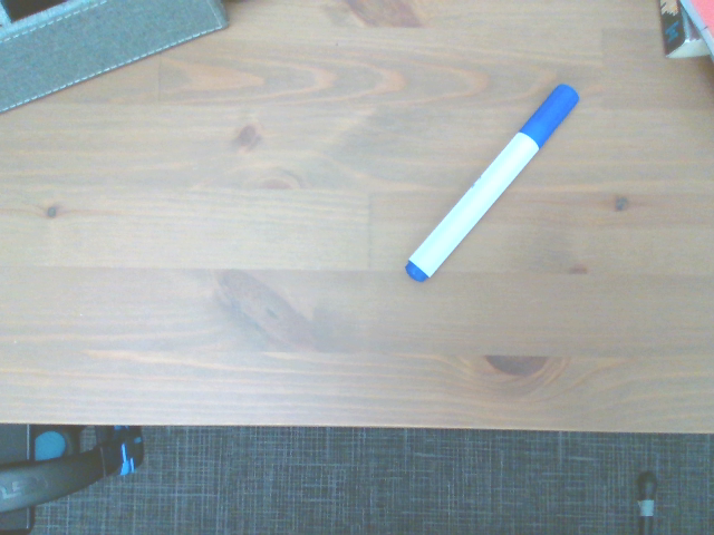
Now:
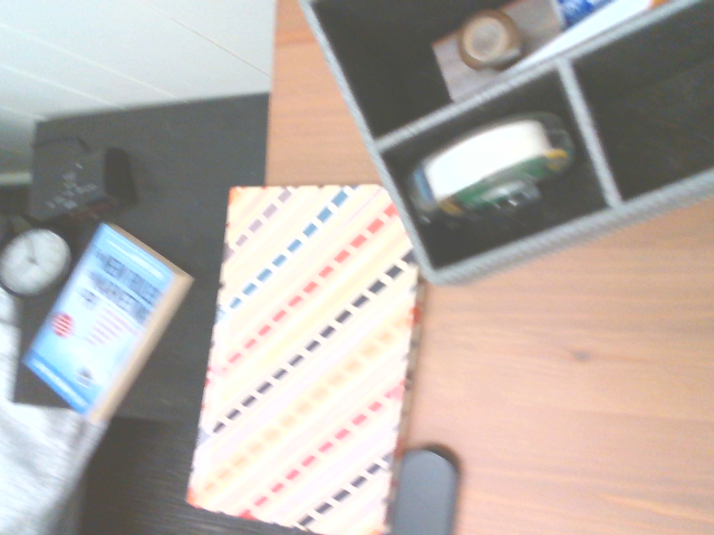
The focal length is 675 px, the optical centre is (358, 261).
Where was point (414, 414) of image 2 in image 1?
out of view
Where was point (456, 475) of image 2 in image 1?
out of view
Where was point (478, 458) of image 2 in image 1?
out of view
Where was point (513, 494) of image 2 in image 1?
out of view
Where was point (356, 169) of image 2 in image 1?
out of view
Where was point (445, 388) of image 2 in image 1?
out of view
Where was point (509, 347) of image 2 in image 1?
out of view
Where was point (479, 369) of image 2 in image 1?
out of view
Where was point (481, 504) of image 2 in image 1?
out of view
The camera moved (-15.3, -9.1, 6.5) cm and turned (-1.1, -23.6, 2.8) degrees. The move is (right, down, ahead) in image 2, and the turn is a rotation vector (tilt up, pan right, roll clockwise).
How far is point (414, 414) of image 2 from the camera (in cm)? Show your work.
In image 1: out of view, so can't triangulate
Estimated depth ≈ 40.0 cm
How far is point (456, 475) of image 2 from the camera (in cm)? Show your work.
In image 1: out of view, so can't triangulate
Estimated depth ≈ 38.4 cm
